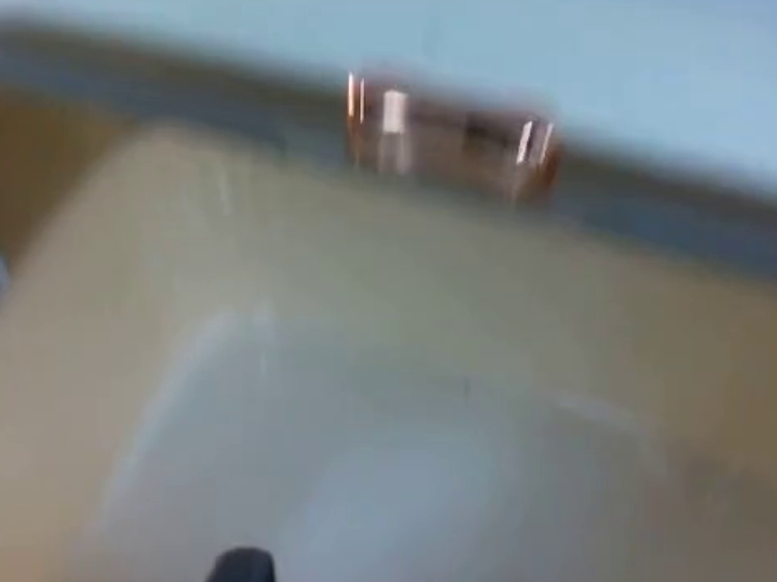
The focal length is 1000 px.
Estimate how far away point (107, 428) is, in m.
0.445
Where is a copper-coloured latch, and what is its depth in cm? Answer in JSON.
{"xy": [404, 133], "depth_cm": 21.7}
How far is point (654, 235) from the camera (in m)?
0.213
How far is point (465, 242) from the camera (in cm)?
41.9
